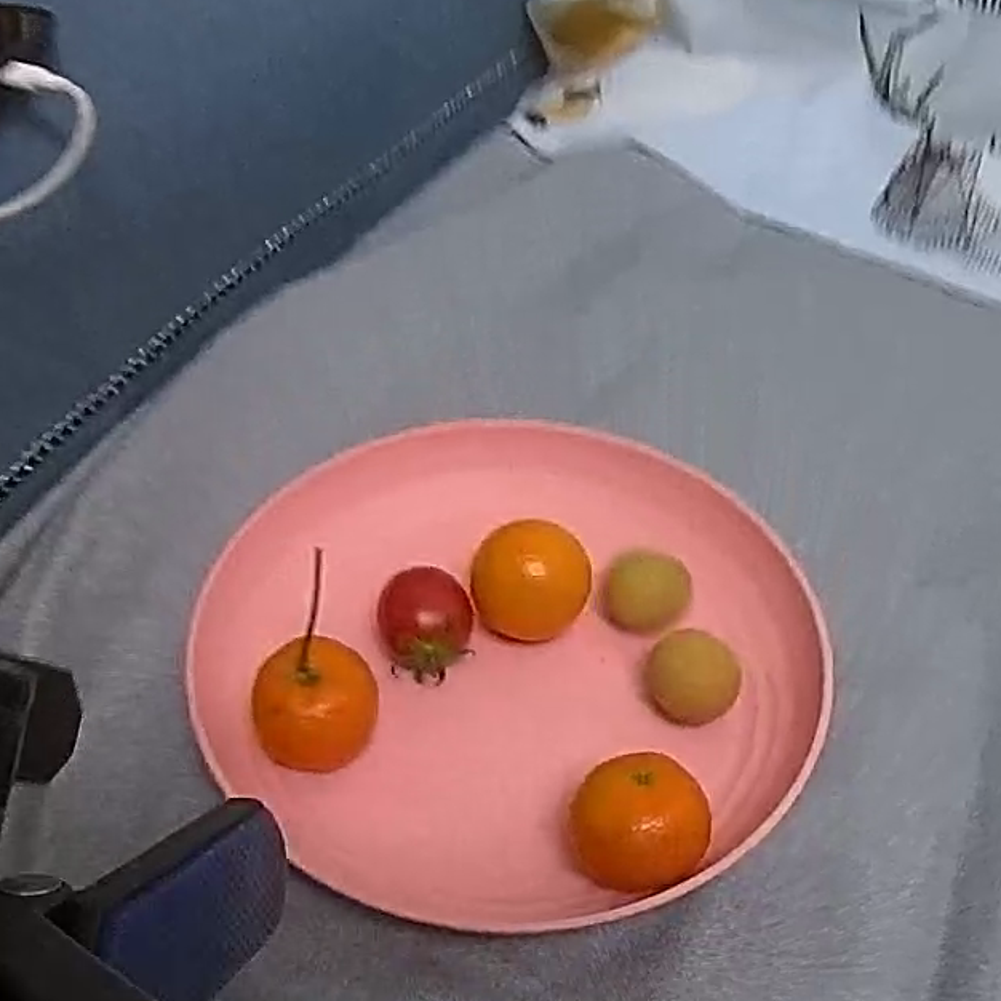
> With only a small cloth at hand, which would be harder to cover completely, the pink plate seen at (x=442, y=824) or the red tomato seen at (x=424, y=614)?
the pink plate
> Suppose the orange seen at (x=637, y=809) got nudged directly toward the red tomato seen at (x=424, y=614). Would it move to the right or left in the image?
left
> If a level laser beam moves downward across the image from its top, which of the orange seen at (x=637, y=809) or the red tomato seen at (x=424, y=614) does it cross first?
the red tomato
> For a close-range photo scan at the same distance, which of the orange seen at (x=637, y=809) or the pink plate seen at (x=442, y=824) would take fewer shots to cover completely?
the orange
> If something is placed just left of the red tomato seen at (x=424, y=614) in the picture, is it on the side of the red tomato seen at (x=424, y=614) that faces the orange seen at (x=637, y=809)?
no
